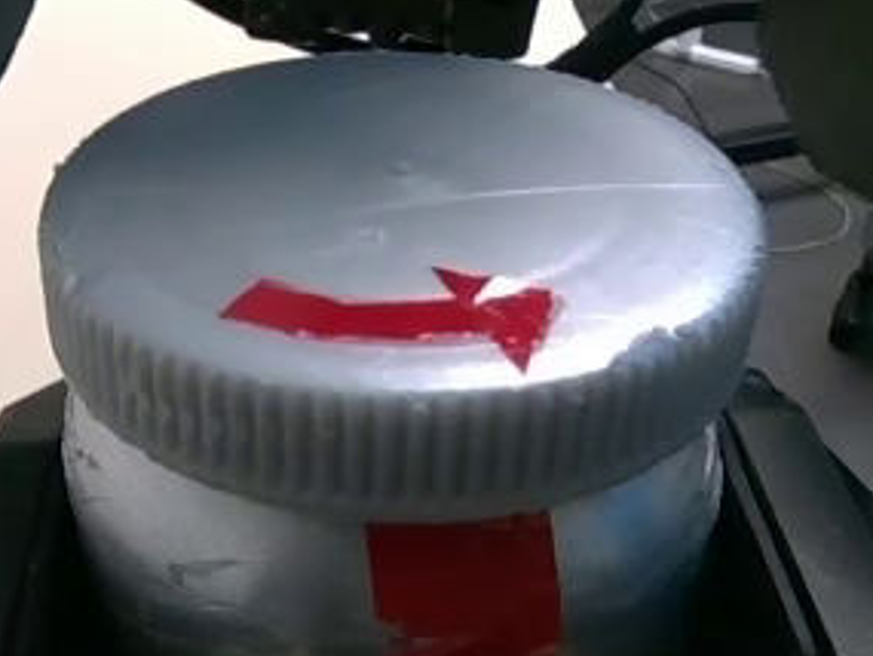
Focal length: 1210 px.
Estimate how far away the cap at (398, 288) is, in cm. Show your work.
Real size ≈ 5.3 cm
Opposite edges: (47, 288), (758, 288)
Size in pixels = 758 - 47 = 711 px
Distance from the camera = focal length · real size / size in pixels = 1210 · 5.3 / 711 = 9.0 cm
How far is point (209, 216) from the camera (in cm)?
9.5
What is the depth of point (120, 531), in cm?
9.6
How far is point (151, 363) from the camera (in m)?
0.083
